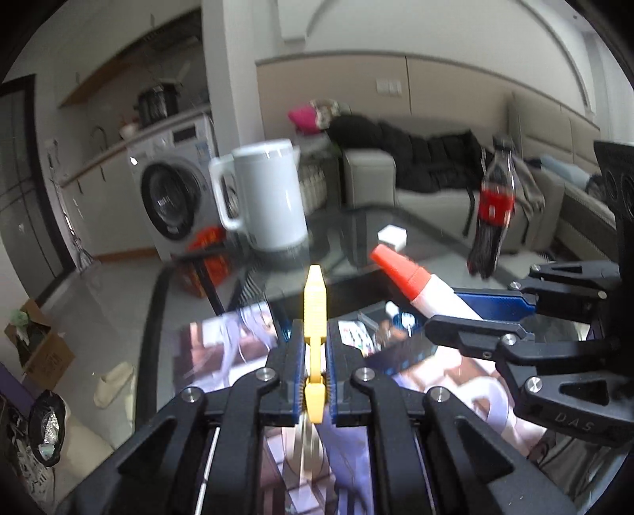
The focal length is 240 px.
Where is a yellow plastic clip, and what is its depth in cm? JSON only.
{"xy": [316, 322], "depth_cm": 11.2}
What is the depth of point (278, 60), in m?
1.212
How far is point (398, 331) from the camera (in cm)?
25.3
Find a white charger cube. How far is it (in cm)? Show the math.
Location: (395, 237)
Edge pixels: (382, 229), (406, 243)
Apparent size = √((406 - 382)² + (243 - 229)²) = 28 px
True size ≈ 6.0 cm
Distance = focal length · true size / apparent size = 240 · 6.0 / 28 = 51.4 cm
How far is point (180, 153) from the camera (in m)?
1.046
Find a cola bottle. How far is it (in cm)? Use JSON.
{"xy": [496, 193], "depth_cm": 28.5}
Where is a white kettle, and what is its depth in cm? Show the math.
Location: (272, 218)
Edge pixels: (216, 204), (300, 191)
Apparent size = √((300 - 216)² + (204 - 191)²) = 85 px
True size ≈ 18.7 cm
Distance = focal length · true size / apparent size = 240 · 18.7 / 85 = 52.8 cm
